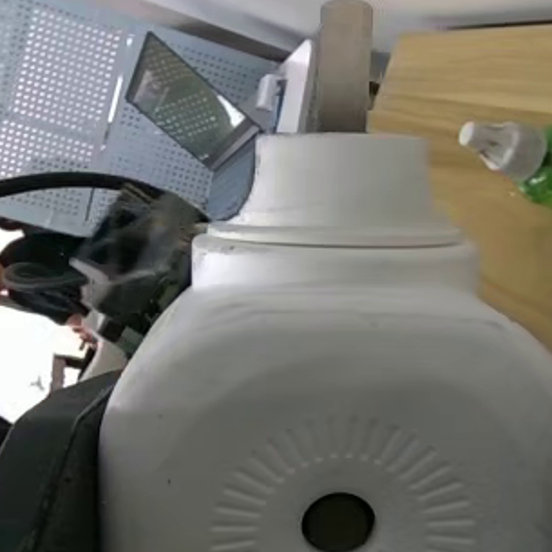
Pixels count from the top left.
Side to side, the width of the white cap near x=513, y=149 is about 2.4 cm.
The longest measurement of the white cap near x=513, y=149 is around 4.5 cm.
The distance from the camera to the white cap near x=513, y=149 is 36.1 cm.
